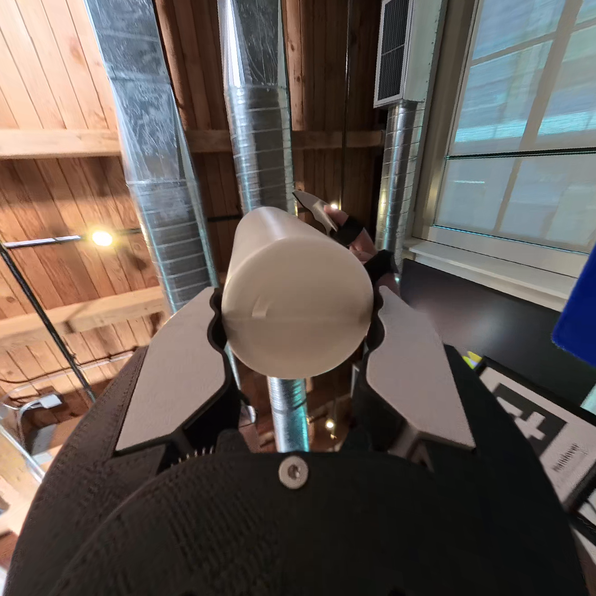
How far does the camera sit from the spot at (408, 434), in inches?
approximately 2.4 in
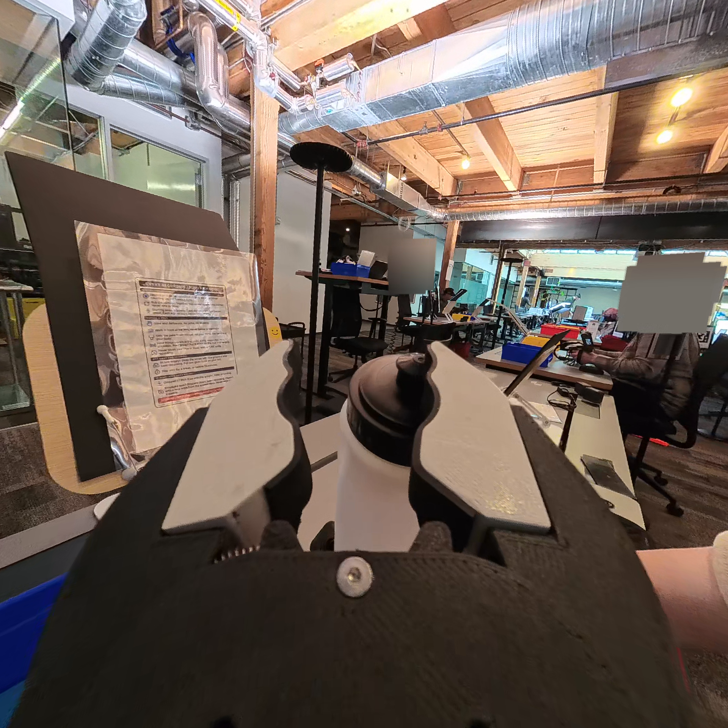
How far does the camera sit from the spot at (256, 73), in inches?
approximately 94.0 in
